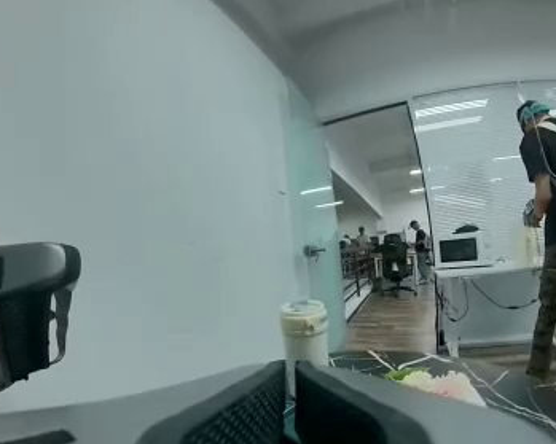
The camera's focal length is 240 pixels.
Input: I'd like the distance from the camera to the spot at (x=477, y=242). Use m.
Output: 1.37 meters
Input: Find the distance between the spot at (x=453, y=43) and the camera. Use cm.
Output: 175 centimeters
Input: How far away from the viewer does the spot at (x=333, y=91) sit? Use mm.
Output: 2340 millimeters
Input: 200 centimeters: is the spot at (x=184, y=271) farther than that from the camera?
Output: No
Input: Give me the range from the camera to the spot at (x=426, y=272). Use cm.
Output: 458 centimeters
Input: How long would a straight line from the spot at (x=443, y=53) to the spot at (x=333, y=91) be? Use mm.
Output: 1170 millimeters
